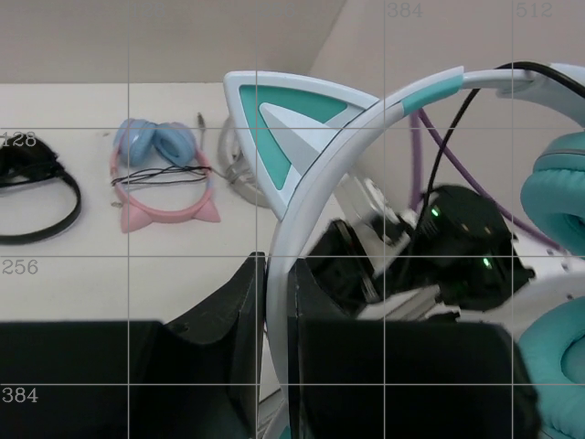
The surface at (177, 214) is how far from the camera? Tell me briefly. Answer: 0.616 m or so.
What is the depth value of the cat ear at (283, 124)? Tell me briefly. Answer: Looks like 0.108 m.
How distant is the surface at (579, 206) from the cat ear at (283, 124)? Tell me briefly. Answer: Approximately 0.117 m.
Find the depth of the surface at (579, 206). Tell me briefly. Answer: About 0.135 m from the camera.
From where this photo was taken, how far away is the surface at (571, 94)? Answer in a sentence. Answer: That's 0.131 m.
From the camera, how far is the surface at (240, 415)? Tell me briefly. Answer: Estimated at 0.081 m.
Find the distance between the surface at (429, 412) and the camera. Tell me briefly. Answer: Looks like 0.030 m.
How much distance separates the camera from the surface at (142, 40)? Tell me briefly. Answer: 0.716 m.
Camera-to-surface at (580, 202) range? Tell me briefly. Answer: Around 0.133 m.
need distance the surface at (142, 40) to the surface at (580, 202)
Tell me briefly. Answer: Close to 0.798 m.
